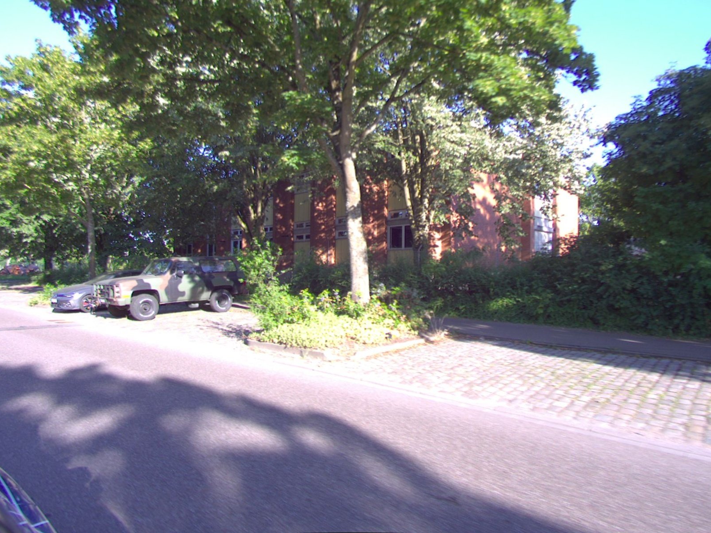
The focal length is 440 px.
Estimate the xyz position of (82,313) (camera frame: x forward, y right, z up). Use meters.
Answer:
(15.90, -9.81, -1.63)

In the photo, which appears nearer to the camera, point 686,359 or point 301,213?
point 686,359

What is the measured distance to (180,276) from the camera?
14.3 meters

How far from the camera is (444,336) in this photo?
979 centimetres

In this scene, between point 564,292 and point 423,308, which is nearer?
point 423,308

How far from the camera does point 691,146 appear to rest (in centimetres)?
929

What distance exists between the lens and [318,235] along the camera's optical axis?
3096cm

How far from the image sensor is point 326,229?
1216 inches

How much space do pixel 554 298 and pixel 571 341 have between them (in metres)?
2.42

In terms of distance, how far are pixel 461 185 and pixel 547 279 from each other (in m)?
4.91

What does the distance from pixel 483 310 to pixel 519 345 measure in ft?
12.1

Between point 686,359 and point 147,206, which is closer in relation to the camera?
point 686,359

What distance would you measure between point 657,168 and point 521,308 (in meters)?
4.60

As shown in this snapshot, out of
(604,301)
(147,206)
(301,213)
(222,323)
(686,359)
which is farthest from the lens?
(301,213)

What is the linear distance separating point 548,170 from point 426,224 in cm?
533

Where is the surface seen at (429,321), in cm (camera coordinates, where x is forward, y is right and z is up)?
(1033, 172, -124)

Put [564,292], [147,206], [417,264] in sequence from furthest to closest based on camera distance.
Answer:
[147,206], [417,264], [564,292]

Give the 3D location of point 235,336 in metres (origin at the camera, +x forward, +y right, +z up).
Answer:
(10.77, -2.91, -1.64)

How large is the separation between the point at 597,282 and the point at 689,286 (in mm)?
1870

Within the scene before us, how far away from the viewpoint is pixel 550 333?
34.8 feet

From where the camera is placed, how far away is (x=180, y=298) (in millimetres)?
14360

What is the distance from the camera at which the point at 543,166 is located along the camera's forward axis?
62.9ft

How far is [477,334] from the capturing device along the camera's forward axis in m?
10.5
